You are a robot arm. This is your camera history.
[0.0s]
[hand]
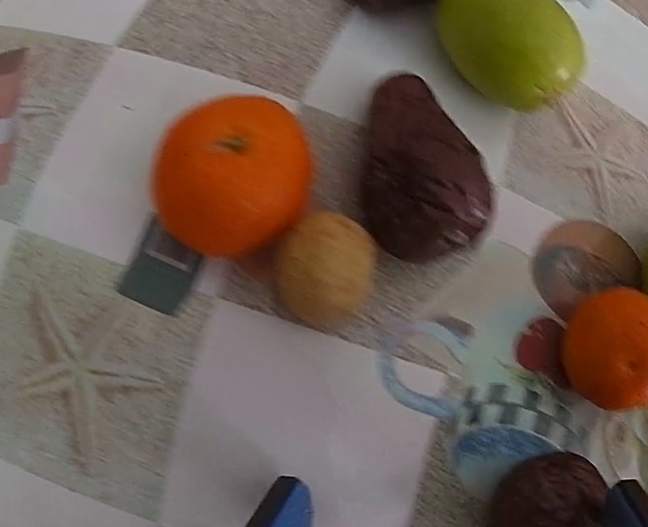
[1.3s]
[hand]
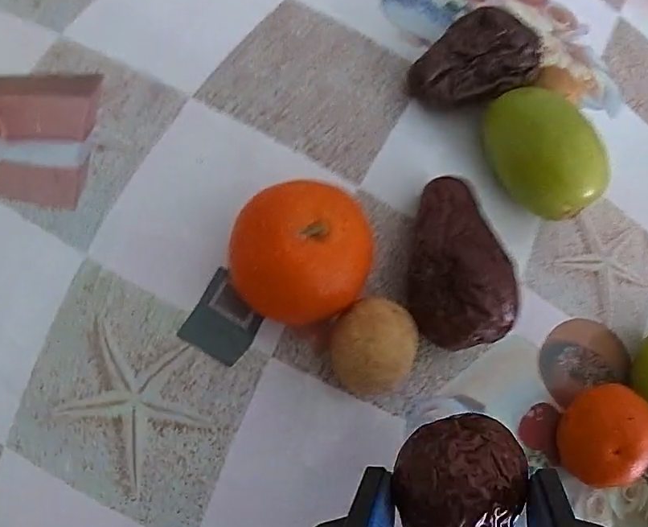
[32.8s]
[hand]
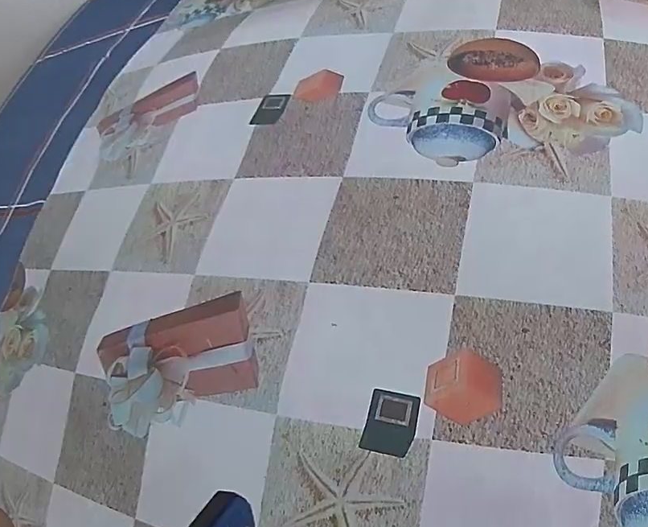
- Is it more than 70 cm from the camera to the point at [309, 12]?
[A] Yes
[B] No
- B
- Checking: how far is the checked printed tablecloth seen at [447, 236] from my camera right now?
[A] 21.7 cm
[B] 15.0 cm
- A
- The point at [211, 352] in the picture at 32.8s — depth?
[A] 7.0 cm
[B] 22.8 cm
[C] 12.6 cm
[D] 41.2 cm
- B
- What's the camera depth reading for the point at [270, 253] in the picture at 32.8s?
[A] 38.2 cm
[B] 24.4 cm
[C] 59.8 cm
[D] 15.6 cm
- B
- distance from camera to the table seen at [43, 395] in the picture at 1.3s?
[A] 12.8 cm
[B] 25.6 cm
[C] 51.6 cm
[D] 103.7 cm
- A
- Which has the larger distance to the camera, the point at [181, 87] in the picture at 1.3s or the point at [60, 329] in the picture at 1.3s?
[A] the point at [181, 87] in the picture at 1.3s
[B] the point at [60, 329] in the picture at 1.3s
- A
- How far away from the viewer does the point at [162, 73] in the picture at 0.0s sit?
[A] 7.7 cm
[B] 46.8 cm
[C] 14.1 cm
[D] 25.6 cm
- C
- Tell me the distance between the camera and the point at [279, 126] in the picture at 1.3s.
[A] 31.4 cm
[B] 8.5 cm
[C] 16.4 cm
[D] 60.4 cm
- C
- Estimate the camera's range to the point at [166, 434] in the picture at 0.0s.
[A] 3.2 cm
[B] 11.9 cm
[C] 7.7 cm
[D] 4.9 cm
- B
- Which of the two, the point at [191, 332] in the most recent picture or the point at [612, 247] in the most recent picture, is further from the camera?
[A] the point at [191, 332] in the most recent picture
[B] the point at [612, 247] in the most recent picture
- A
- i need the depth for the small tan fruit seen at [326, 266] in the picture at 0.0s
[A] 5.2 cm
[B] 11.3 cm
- B
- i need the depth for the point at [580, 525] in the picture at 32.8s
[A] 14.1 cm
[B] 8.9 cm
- A
